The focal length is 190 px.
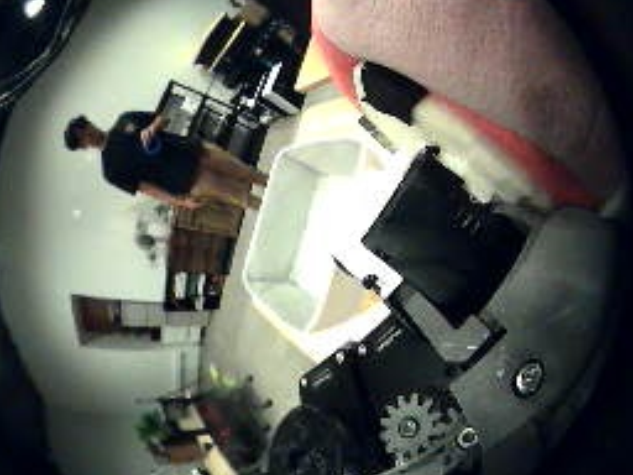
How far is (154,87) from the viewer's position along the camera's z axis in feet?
4.48

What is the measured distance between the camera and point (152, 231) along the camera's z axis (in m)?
1.65

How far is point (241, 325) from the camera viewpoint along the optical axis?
2.04 metres

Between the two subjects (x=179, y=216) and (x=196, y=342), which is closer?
(x=179, y=216)

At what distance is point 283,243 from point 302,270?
9.5 cm

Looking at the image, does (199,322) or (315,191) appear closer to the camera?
(315,191)

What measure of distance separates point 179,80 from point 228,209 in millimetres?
2026

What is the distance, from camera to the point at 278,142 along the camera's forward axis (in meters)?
2.13

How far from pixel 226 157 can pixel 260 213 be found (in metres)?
1.20

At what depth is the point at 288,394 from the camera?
1.44 metres

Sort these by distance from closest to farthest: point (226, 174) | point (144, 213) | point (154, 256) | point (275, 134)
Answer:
point (226, 174), point (144, 213), point (154, 256), point (275, 134)

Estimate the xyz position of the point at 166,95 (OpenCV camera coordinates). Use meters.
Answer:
(-1.669, -1.650, 1.338)

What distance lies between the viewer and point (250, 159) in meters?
2.39

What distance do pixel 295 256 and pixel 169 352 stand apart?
11.303 feet

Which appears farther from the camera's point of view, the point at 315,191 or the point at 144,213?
the point at 144,213

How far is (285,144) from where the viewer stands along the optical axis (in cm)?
201.9

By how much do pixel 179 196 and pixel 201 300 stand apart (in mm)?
1780

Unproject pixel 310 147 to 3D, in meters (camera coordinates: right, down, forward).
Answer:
(-0.009, -0.187, 0.364)

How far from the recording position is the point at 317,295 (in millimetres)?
470

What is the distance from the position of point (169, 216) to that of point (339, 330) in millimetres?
2296

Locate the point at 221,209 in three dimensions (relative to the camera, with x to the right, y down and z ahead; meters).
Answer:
(-1.168, -0.346, 2.098)

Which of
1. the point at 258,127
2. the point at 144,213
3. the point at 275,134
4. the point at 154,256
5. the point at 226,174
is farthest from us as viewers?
the point at 258,127

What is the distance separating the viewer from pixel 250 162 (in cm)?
239.0
